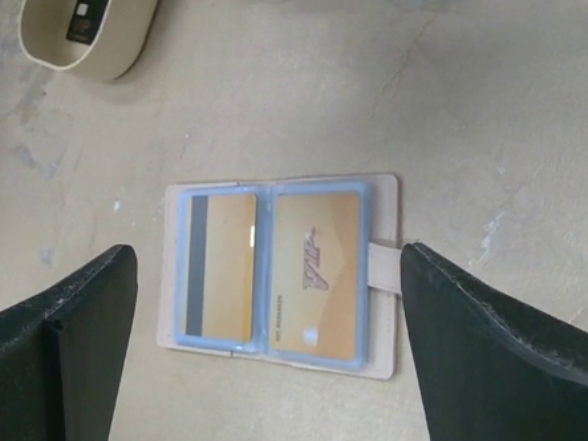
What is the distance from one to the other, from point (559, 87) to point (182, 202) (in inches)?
8.96

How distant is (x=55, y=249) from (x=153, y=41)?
0.176 meters

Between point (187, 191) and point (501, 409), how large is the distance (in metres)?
0.304

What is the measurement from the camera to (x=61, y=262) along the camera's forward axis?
1.429 feet

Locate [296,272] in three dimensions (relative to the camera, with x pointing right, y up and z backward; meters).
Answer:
(0.001, -0.029, -0.327)

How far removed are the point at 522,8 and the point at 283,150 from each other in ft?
0.481

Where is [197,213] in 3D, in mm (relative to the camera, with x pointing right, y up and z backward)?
(-62, 5, -365)

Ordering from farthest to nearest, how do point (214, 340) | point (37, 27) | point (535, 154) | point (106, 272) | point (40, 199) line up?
point (40, 199) > point (37, 27) > point (214, 340) > point (535, 154) > point (106, 272)

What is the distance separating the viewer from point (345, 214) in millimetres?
311

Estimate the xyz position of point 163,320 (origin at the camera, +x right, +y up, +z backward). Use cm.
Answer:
(-8.6, -6.5, -37.8)

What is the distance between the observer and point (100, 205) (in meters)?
0.419

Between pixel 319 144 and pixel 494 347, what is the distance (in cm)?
24.9

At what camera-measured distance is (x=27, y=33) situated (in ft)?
1.377

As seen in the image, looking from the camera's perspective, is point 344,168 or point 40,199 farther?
point 40,199

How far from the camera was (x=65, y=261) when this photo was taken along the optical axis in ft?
1.421

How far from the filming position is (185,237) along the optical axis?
0.370 m

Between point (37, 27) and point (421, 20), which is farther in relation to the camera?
point (37, 27)

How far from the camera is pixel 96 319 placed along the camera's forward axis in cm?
11.4

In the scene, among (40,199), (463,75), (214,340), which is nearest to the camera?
(463,75)

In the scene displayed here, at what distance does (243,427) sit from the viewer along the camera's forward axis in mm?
339

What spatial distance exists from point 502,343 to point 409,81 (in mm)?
238

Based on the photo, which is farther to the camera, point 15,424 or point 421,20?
point 421,20

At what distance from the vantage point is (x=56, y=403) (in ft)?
0.309
